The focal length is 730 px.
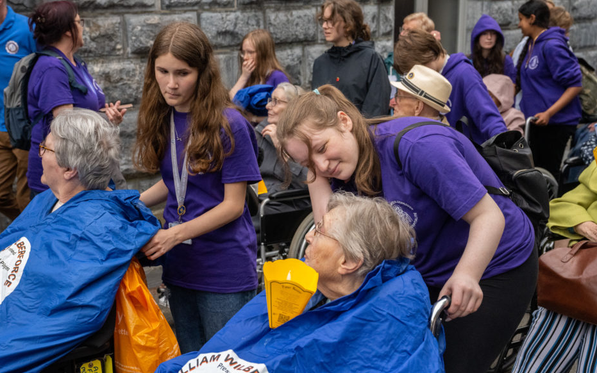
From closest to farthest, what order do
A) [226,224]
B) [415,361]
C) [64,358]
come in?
[415,361], [64,358], [226,224]

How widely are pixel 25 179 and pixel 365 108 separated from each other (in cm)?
239

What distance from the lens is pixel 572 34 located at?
36.6ft

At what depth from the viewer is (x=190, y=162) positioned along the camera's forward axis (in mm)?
2690

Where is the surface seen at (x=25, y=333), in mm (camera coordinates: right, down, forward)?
(-861, 465, 2275)

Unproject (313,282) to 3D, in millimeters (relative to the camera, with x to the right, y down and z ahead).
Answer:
(42, 263, 1993)

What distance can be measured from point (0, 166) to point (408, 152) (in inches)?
143

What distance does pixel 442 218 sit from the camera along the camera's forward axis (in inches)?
90.7

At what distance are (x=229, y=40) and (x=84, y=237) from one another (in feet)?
14.0

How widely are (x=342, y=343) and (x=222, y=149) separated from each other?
944mm

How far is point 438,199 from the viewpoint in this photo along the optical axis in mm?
2179

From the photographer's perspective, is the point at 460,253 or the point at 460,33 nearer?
the point at 460,253

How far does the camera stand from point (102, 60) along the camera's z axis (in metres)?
5.77

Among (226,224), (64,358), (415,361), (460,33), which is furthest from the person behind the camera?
(460,33)

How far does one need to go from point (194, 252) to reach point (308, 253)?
698mm

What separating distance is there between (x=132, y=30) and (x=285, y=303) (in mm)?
4305

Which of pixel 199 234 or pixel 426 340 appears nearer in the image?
pixel 426 340

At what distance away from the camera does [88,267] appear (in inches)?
93.6

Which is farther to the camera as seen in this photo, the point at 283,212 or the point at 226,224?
the point at 283,212

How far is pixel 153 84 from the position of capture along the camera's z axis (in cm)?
278

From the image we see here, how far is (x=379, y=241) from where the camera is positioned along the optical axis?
2.19 m

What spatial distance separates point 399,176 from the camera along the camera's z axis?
2284mm

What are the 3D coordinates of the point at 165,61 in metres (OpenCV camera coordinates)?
(-0.48, -0.45, 2.62)
